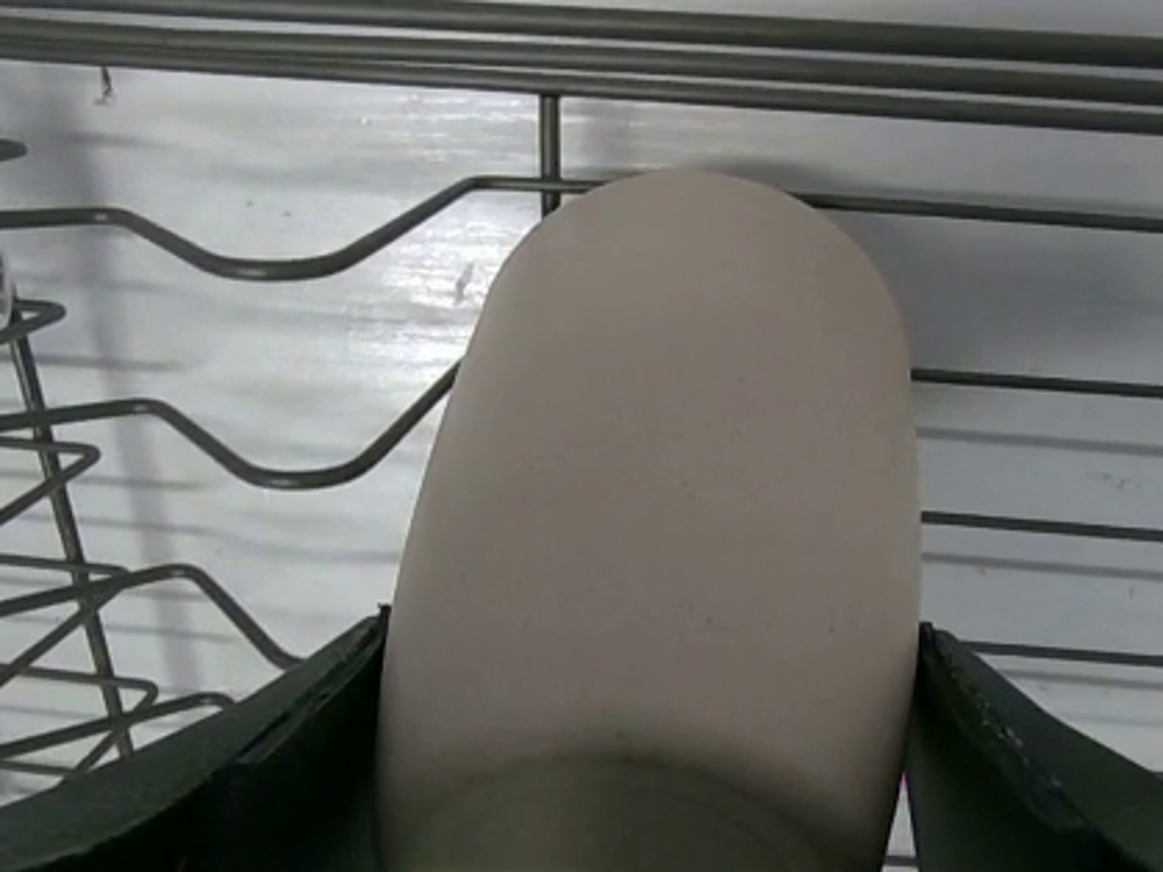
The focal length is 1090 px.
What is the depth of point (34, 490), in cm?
25.6
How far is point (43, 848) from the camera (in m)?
0.07
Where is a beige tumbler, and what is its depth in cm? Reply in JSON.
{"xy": [650, 651], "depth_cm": 10.4}
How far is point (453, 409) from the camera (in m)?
0.14
